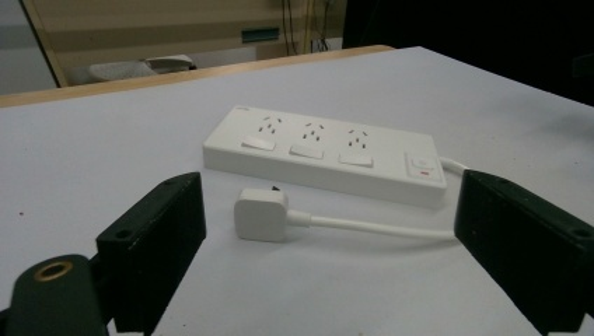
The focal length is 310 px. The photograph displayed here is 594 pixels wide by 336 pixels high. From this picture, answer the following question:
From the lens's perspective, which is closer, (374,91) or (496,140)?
(496,140)

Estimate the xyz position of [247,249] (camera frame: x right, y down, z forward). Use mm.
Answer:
(-35, 57, 214)

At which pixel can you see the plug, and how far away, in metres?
[261,213], 0.208 metres

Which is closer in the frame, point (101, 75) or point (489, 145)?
point (489, 145)

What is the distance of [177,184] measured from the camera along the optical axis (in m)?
0.089

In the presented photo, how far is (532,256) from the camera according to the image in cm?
7.2

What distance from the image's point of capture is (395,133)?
0.310 m

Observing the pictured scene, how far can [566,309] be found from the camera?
0.065m

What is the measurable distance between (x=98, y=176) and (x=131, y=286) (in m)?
0.243

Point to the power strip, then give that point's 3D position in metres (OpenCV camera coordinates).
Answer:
(323, 153), at (0.023, -0.013, 0.271)

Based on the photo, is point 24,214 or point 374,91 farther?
point 374,91

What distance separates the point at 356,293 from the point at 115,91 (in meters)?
0.389

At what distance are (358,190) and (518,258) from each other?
0.187 metres

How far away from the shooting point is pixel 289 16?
1513 mm

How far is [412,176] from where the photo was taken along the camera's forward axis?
0.252 meters

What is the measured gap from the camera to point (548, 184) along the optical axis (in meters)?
0.298

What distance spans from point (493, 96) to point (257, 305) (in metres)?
0.477

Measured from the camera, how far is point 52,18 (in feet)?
3.558

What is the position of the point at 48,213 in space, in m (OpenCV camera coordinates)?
(-0.188, 0.034, 0.228)
